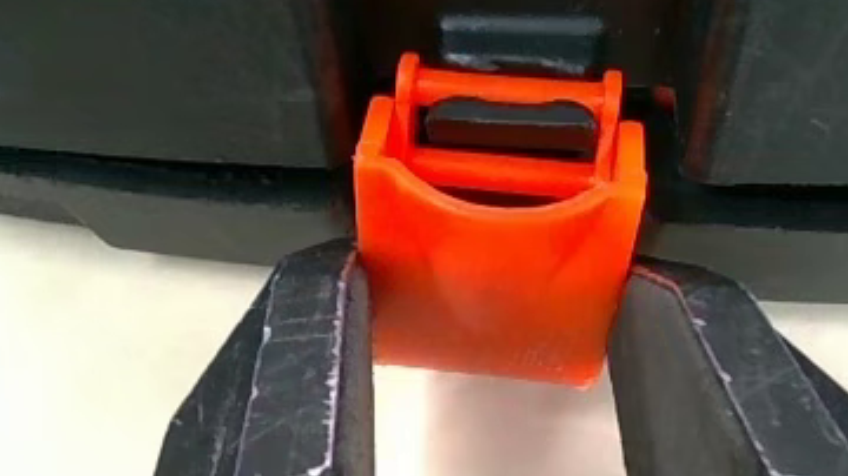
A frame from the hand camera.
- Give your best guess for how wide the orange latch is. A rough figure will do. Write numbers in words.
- Twenty-six millimetres
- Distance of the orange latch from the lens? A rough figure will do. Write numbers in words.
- Ninety-two millimetres
